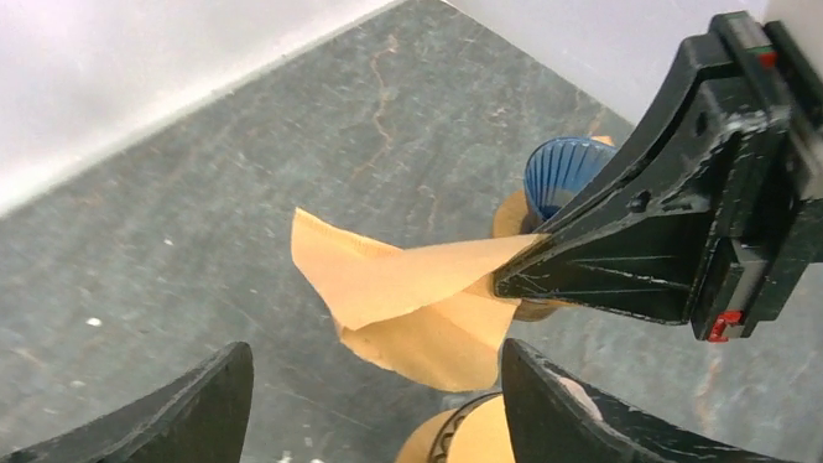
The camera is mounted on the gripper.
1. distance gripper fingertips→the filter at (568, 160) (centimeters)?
28 cm
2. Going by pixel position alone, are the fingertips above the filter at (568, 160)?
no
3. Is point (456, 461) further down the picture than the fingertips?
yes
